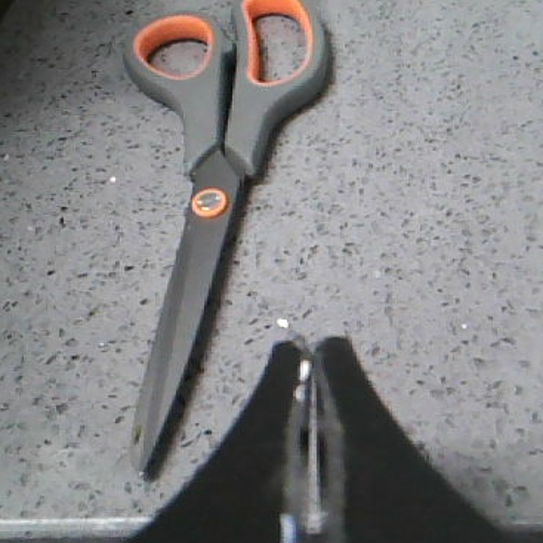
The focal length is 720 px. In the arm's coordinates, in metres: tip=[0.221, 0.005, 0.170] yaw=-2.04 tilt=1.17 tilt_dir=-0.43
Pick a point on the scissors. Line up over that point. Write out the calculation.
Scissors: pixel (231, 113)
Spot straight below the gripper: (349, 538)
Error right in the picture ≈ -0.030 m
Error up in the picture ≈ 0.137 m
Picture right, in the arm's axes = (cos(yaw), sin(yaw)) = (cos(-2.04), sin(-2.04)) = (-0.452, -0.892)
Picture up, in the arm's axes = (-sin(yaw), cos(yaw)) = (0.892, -0.452)
Move = error right · picture right + error up · picture up = -0.030 · (-0.452, -0.892) + 0.137 · (0.892, -0.452) = (0.136, -0.035) m
New position = tip + move = (0.221, 0.005) + (0.136, -0.035) = (0.357, -0.030) m
Length of the move = √(0.136² + (-0.035)²) = 0.140 m
Lined up before the move (within 0.02 m)? 0.140 ≥ 0.02, so no
